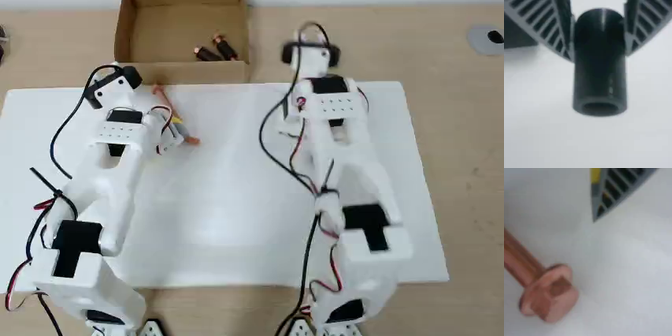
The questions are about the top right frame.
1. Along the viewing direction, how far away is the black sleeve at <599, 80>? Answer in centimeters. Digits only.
9.8
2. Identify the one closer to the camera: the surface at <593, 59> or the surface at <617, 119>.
surface at <593, 59>
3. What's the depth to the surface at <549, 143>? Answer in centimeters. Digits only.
19.2
